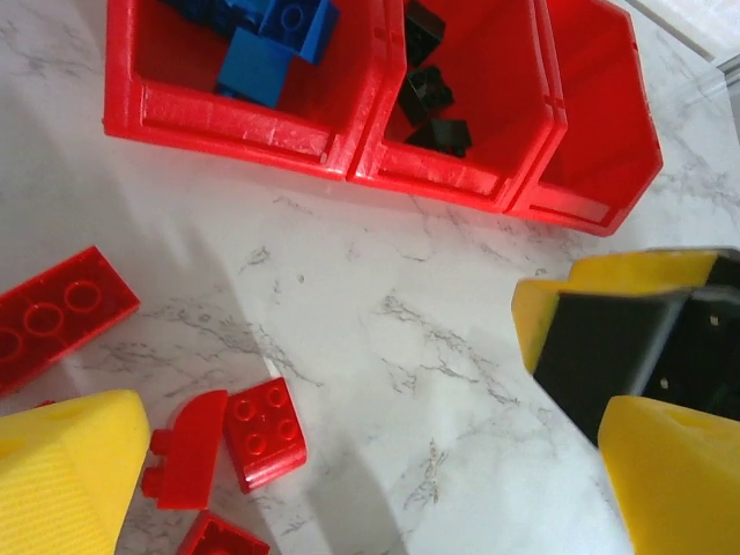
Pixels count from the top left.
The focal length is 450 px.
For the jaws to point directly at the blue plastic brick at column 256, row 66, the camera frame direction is up.
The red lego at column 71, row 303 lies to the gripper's left.
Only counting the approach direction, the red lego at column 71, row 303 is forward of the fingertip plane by 8.4 centimeters.
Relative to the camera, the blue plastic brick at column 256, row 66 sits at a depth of 23.8 centimeters.
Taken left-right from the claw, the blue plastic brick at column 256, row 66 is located 6.4 centimeters to the left.
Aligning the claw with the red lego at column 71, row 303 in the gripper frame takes 12.5 centimeters to the left and 2.8 centimeters down.
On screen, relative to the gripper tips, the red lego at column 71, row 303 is higher.
